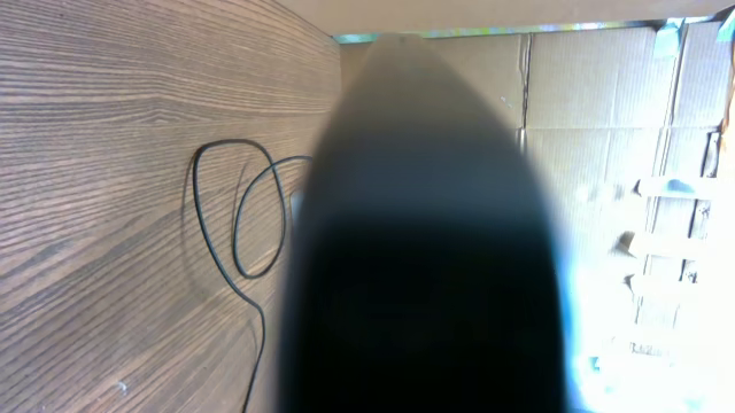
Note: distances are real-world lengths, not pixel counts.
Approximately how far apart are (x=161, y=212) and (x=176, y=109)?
104mm

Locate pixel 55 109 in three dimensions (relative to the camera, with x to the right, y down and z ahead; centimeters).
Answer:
(-21.7, -6.8, 25.6)

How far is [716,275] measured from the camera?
2.771 feet

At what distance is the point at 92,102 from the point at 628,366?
3.934 ft

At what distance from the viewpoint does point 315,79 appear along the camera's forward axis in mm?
748

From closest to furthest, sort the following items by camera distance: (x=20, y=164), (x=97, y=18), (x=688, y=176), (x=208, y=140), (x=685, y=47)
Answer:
(x=20, y=164) < (x=97, y=18) < (x=208, y=140) < (x=685, y=47) < (x=688, y=176)

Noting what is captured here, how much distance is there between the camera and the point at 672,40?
75.2 cm

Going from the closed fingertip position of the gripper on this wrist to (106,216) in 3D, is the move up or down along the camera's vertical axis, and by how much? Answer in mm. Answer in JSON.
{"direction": "up", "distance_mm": 27}

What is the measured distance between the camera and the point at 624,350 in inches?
36.80

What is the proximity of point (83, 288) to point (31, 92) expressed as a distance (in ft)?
0.463

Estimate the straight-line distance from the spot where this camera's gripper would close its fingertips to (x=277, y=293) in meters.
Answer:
0.532

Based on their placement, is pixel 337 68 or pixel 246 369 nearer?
pixel 246 369

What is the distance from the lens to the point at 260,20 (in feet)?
1.748

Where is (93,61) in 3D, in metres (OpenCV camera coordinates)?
(-0.211, -0.112, 0.283)

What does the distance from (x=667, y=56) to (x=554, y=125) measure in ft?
0.807

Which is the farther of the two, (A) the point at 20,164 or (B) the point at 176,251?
(B) the point at 176,251

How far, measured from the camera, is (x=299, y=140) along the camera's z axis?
67.2cm

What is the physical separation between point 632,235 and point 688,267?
14.3 centimetres

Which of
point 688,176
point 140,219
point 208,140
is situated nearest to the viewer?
point 140,219

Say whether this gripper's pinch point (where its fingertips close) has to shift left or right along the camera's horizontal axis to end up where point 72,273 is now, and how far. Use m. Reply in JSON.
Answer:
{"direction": "left", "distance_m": 0.215}

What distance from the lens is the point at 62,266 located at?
26.2 cm

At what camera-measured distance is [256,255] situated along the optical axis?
52.9 cm

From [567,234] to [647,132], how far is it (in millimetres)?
278

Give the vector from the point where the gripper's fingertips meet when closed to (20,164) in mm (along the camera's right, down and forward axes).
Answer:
(-221, -61, 140)

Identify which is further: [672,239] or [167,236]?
[672,239]

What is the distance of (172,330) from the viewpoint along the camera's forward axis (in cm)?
36.9

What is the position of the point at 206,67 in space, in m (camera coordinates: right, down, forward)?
(-0.182, -0.158, 0.415)
